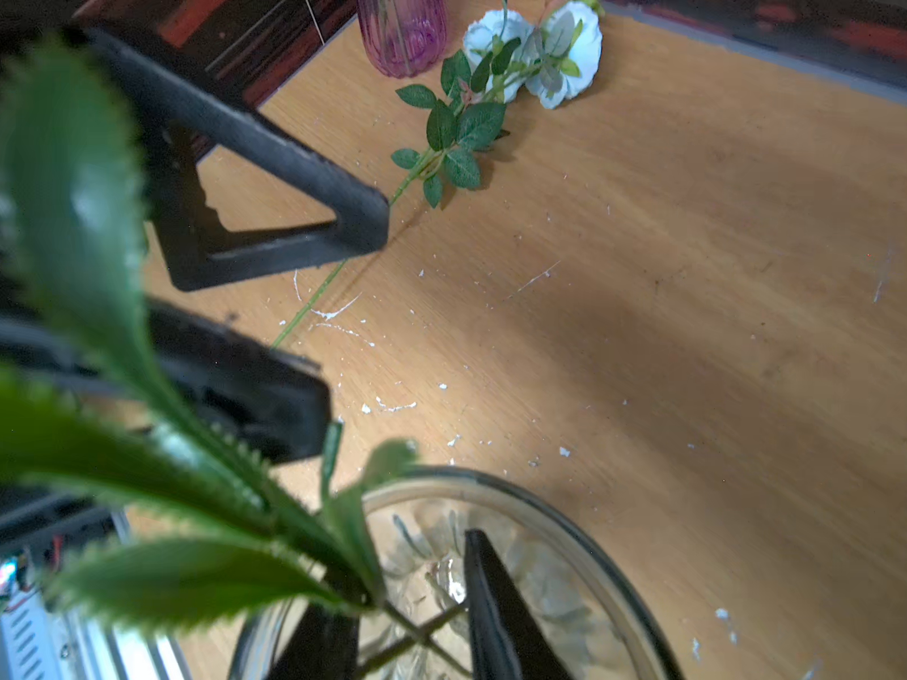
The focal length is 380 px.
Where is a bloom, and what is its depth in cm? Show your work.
Pixel: (561, 81)
Edge pixels: (545, 49), (598, 64)
Span in pixels = sqrt((598 - 545)**2 + (64 - 49)**2) = 55 px
Actual span ~ 5.2 cm
Depth = focal length * actual span / span in pixels = 380 * 5.2 / 55 = 35.9 cm
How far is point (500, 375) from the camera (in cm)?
31.1
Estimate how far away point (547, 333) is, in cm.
31.4
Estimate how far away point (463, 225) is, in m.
0.372
